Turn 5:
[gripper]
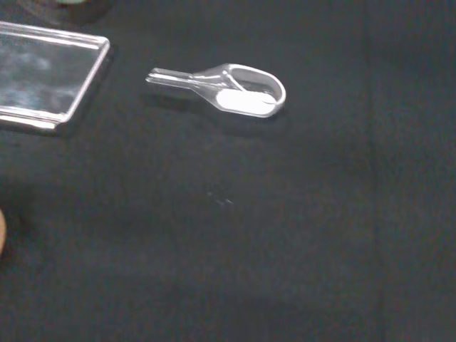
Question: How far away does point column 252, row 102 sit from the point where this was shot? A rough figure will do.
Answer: 13 in

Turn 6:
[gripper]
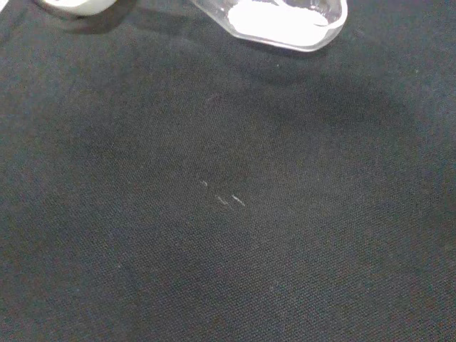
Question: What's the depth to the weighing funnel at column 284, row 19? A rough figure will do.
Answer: 8 in

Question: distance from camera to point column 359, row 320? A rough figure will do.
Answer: 6 in

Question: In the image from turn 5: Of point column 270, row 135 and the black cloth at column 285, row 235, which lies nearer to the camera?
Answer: the black cloth at column 285, row 235

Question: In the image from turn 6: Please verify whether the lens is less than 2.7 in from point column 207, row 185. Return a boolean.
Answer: false

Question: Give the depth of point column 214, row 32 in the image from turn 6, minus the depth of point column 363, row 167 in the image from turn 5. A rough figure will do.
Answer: -4 in

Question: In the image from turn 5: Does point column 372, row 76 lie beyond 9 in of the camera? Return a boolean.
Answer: true

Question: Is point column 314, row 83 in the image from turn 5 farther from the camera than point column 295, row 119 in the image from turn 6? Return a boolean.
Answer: true

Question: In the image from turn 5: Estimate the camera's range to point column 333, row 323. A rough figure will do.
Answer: 10 in

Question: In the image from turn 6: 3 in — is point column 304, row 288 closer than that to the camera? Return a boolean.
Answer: false

